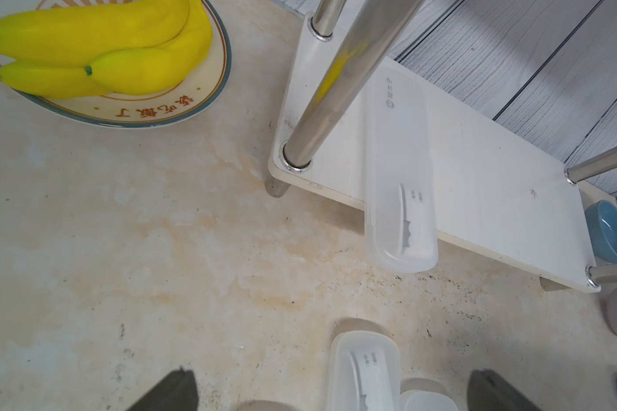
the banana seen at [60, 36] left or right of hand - left
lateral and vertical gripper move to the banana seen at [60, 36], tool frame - 7 in left, then 4 in up
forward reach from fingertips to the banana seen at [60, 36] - 7 in
